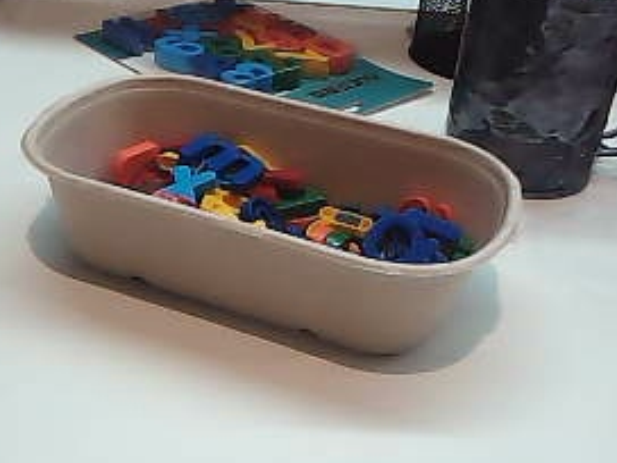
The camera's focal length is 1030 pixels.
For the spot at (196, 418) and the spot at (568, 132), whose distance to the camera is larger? The spot at (568, 132)
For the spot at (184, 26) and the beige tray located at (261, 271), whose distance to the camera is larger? The spot at (184, 26)
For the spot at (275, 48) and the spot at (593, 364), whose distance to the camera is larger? The spot at (275, 48)
